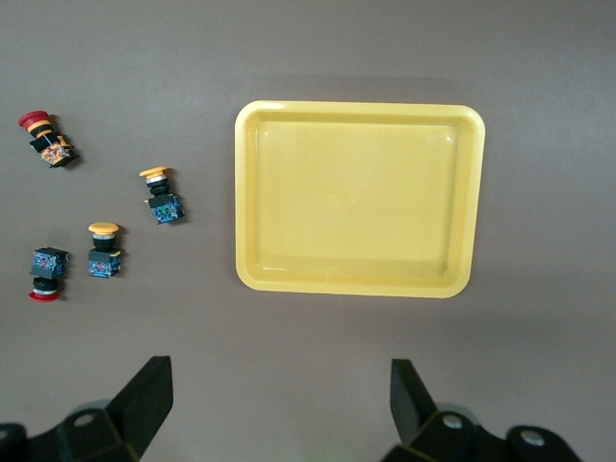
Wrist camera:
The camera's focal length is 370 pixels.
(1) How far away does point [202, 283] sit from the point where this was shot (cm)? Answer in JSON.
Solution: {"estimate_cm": 57.2}
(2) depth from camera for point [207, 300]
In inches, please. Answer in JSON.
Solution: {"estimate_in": 22.7}
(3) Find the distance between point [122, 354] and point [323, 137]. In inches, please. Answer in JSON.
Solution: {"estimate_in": 18.5}
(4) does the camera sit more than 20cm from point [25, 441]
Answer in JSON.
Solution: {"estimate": false}
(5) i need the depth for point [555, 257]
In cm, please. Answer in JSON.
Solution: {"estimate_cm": 53.3}
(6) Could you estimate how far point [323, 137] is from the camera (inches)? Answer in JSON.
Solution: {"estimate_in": 20.5}
